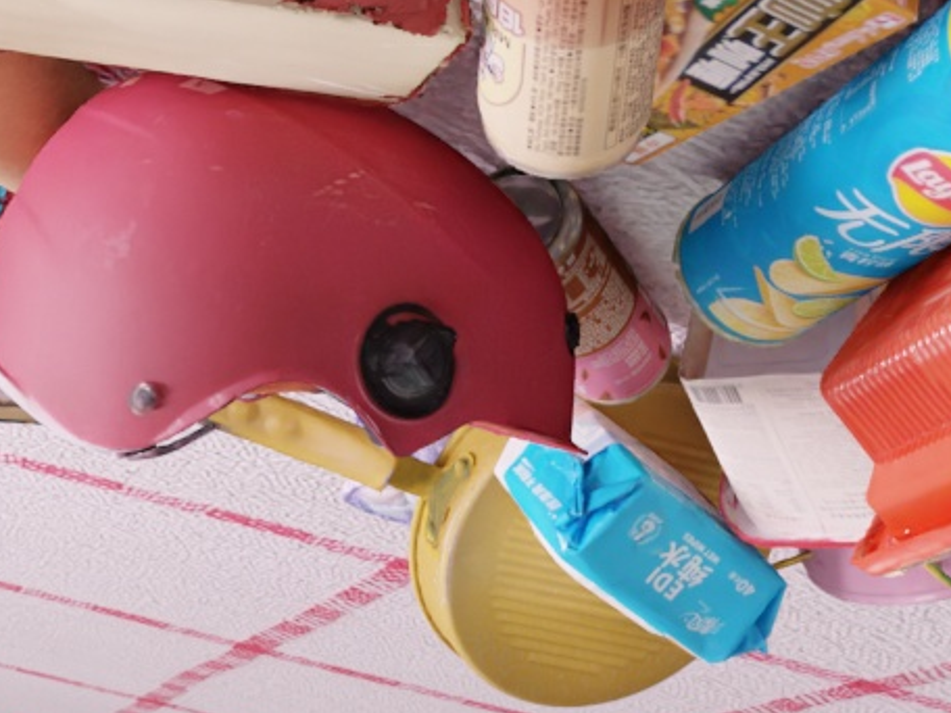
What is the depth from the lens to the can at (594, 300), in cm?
85.6
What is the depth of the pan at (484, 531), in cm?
96.8
